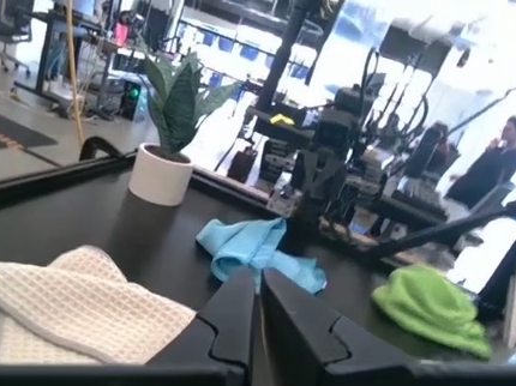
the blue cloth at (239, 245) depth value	51 centimeters.
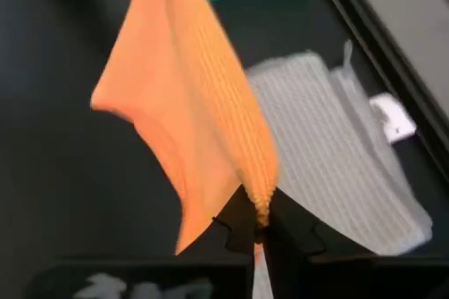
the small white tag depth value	28 centimeters.
